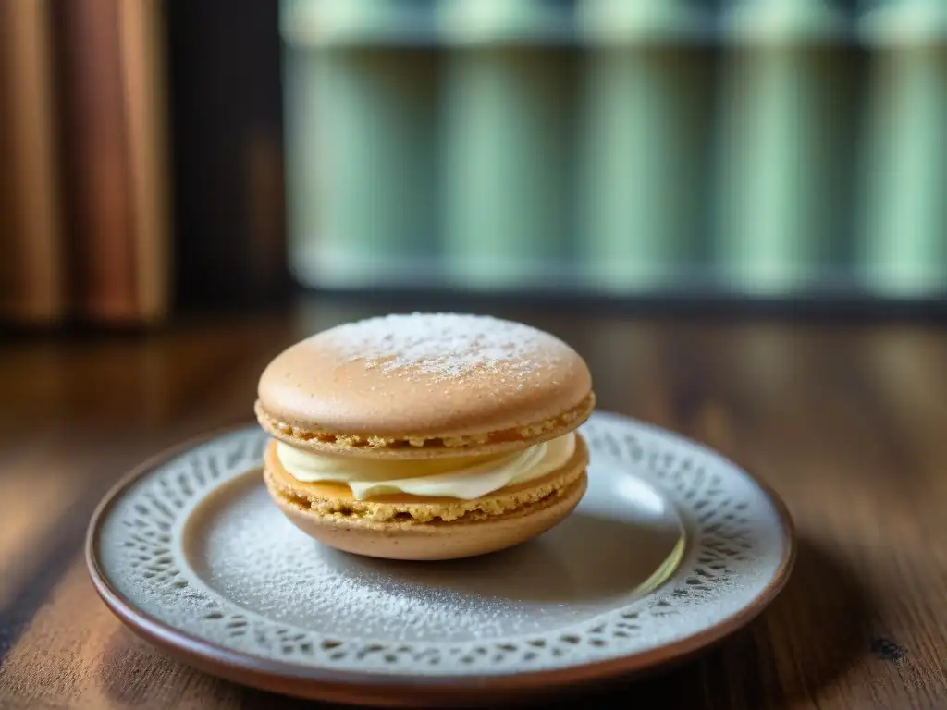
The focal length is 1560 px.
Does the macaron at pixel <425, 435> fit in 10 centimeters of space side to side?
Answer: Yes
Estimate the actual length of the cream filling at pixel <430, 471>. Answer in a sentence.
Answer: The maximum extent of the cream filling at pixel <430, 471> is roughly 4.1 centimeters.
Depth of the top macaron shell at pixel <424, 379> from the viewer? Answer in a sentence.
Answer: The camera depth at the top macaron shell at pixel <424, 379> is 22.8 centimeters.
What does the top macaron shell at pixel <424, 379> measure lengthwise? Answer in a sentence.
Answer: The overall length of the top macaron shell at pixel <424, 379> works out to 4.9 centimeters.
